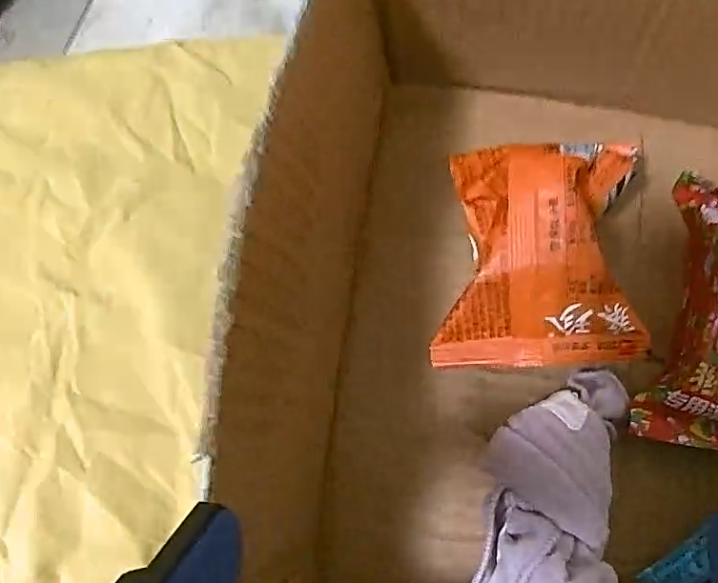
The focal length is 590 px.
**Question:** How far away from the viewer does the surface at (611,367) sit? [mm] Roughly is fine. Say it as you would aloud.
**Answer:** Two hundred twenty-two millimetres.

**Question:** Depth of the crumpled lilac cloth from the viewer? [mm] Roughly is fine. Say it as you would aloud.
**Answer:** One hundred sixty-two millimetres.

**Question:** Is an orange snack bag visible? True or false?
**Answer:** True.

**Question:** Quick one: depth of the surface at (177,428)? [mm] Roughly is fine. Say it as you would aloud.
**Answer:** Two hundred forty-nine millimetres.

